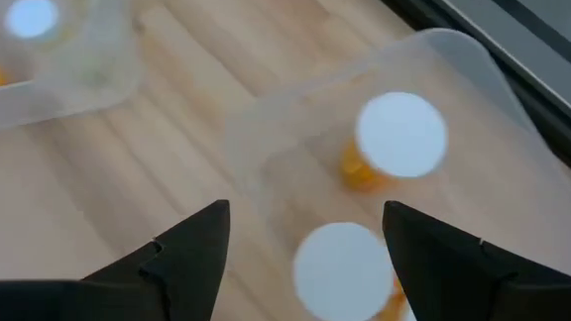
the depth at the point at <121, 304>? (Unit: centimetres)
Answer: 4.6 centimetres.
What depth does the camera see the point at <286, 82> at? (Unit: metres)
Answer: 0.242 metres.
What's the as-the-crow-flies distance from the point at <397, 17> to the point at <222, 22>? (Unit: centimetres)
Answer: 14.1 centimetres.
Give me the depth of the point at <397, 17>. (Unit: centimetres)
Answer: 26.1 centimetres.
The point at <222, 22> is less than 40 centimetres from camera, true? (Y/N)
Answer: Y.
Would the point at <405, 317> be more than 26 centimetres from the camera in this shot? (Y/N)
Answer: N.
